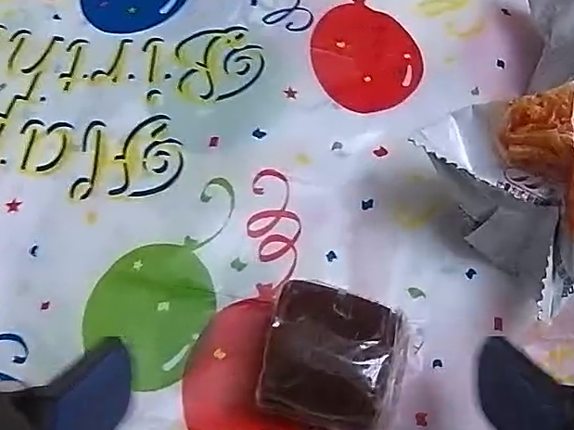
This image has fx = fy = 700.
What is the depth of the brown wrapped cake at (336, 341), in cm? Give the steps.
Real span: about 3.4 cm
Opposite edges: (314, 426), (350, 293)
Span in pixels = sqrt((350 - 314)^2 + (426 - 293)^2) = 138 px
Depth = focal length * real span / span in pixels = 700 * 3.4 / 138 = 17.2 cm
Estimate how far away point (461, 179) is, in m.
0.181
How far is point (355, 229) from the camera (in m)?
0.201
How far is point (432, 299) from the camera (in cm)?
19.2
